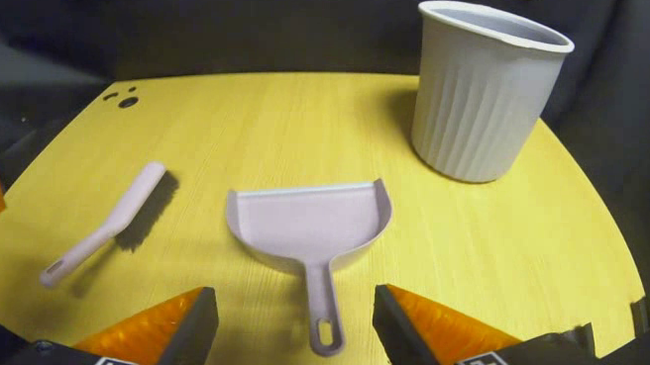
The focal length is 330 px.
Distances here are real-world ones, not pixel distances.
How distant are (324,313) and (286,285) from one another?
8.7 centimetres

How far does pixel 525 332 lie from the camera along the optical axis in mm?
275

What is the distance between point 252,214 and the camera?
1.301ft

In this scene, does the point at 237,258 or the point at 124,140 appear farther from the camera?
the point at 124,140

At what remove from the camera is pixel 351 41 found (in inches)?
24.14

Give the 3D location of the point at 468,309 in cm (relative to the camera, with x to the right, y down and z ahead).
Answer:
(16.5, 16.5, 30.9)

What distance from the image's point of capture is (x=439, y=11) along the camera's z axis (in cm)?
38.6

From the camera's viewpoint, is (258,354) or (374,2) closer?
(258,354)

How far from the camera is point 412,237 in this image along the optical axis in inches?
15.32

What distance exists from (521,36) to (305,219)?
1.560ft

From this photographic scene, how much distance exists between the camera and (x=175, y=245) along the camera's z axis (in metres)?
0.364

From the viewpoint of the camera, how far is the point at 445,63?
34.8cm

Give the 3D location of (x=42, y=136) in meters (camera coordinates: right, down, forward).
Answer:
(-0.719, -0.117, 0.563)

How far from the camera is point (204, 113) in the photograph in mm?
593

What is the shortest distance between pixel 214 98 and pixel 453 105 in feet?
1.611

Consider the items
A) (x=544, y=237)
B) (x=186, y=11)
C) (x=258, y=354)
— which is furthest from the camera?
(x=186, y=11)

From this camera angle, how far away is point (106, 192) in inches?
16.93

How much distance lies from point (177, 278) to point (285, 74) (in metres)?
0.574

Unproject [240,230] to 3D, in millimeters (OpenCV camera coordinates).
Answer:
(-103, 69, 376)

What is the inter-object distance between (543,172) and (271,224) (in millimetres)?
475

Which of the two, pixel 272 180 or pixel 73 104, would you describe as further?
pixel 73 104

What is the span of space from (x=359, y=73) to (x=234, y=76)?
30.1cm

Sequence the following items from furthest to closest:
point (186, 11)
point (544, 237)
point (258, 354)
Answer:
point (186, 11), point (544, 237), point (258, 354)
